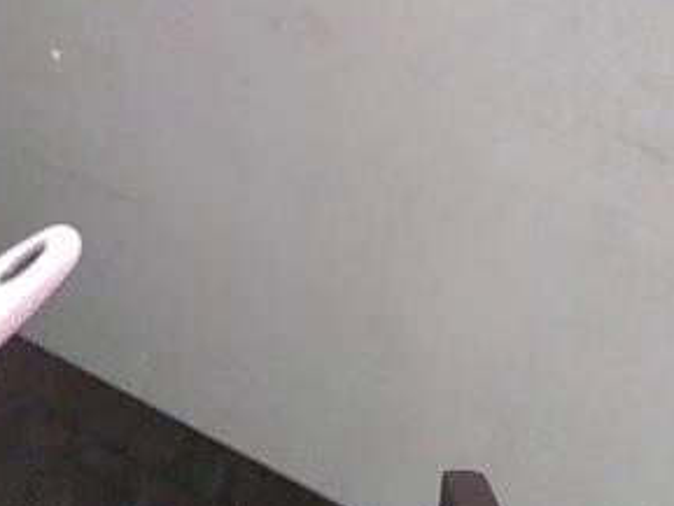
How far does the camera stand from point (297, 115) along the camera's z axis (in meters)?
0.676

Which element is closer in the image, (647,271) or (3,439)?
(3,439)

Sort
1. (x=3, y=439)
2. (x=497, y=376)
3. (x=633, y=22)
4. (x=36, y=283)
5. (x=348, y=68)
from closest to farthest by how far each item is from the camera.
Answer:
(x=36, y=283), (x=3, y=439), (x=633, y=22), (x=348, y=68), (x=497, y=376)

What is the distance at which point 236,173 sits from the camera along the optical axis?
0.701 m

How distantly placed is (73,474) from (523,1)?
16.90 inches

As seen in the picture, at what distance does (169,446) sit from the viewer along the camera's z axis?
0.389m

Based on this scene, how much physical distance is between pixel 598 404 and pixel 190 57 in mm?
389

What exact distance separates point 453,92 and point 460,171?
2.23 inches

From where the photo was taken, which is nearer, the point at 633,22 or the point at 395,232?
the point at 633,22

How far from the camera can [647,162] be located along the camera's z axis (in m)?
0.638

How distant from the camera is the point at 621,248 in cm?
66.0

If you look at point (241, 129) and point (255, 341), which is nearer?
point (241, 129)

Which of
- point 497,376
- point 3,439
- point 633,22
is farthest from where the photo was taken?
point 497,376

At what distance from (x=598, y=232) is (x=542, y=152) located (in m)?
0.066

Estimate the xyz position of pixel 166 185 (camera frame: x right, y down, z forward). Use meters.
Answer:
(-0.135, -0.053, 0.717)

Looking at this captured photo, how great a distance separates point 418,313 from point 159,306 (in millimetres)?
210

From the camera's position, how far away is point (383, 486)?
0.766m

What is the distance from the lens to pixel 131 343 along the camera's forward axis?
773 mm

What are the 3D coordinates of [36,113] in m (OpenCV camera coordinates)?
(-0.246, -0.114, 0.721)

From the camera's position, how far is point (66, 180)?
736 millimetres

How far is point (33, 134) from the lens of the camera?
0.728 meters

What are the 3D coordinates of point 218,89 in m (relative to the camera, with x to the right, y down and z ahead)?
(-0.089, -0.123, 0.682)

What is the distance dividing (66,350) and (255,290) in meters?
0.190
